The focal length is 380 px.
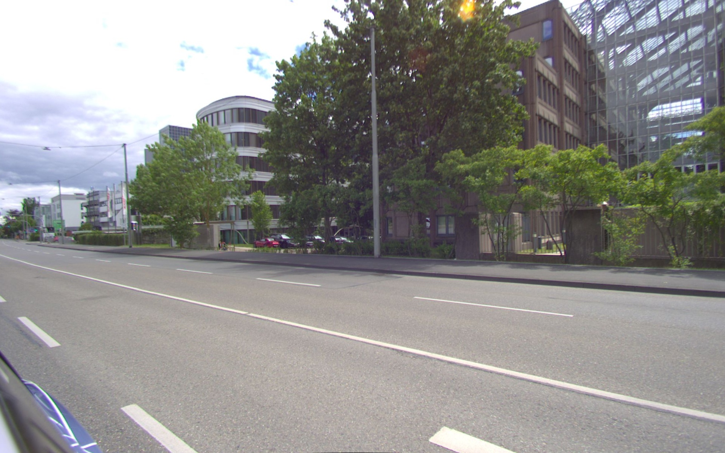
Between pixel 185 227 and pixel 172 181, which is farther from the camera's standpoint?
pixel 172 181

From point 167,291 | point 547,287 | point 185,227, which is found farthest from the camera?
point 185,227

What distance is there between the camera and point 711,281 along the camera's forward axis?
8.53m

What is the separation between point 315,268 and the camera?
1513cm

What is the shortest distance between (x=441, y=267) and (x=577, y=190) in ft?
18.3

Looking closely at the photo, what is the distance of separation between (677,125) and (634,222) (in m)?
28.7

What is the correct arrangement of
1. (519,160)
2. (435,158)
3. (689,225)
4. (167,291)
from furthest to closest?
(435,158)
(519,160)
(689,225)
(167,291)

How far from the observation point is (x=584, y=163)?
12483mm

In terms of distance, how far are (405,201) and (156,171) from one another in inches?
945

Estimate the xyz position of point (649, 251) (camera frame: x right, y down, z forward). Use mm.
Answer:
(10865, 939, 14005)

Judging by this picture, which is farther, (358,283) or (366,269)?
(366,269)

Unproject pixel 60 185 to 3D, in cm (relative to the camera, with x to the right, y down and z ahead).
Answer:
(-4826, -635, 6132)

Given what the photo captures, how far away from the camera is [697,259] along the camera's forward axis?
43.1ft

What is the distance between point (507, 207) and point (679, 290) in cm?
673

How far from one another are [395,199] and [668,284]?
11.1 meters

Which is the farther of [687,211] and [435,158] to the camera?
[435,158]

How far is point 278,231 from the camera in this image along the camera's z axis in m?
56.8

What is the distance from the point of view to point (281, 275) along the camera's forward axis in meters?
13.6

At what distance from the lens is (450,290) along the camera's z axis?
9133 mm

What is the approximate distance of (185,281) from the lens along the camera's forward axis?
12026 millimetres

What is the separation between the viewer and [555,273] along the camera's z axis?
10.6 meters

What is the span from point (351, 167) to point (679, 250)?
18760mm

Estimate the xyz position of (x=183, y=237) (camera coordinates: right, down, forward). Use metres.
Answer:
(-15.40, 1.05, 33.49)
